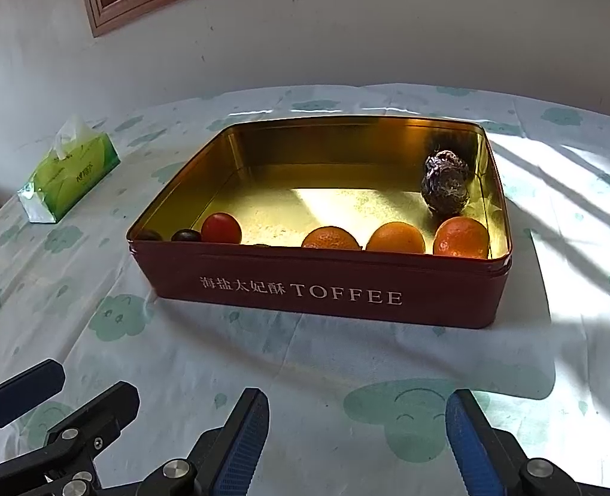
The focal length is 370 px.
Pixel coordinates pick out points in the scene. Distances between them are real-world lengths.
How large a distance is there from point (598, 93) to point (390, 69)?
39.0 cm

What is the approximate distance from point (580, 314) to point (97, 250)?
39.8 centimetres

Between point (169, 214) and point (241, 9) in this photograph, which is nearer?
point (169, 214)

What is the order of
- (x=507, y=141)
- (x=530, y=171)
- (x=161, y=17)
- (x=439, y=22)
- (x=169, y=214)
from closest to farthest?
(x=169, y=214) → (x=530, y=171) → (x=507, y=141) → (x=439, y=22) → (x=161, y=17)

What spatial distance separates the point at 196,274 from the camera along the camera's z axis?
220 mm

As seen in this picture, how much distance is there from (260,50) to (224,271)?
0.625m

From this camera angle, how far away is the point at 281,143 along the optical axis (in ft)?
1.137

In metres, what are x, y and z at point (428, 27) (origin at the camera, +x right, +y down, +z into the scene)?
(0.195, -0.393, 0.535)

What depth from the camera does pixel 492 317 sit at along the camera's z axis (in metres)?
0.180

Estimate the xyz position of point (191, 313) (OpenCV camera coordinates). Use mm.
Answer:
(-76, 41, 233)

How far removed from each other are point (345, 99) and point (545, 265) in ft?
1.210

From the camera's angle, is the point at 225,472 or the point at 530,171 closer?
the point at 225,472

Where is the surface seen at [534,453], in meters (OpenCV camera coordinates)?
(0.104, 0.092, 0.125)

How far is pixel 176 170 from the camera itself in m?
0.408

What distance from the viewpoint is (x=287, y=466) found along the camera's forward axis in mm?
148

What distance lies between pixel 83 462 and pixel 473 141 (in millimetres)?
331

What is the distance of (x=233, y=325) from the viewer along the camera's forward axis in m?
0.219

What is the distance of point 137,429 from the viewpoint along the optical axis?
0.174 metres

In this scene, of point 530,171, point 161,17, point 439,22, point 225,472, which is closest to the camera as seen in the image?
point 225,472

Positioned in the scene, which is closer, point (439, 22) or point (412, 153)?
point (412, 153)

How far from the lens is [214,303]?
23.5cm

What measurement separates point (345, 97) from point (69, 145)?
0.383 m

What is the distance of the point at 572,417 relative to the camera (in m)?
0.132
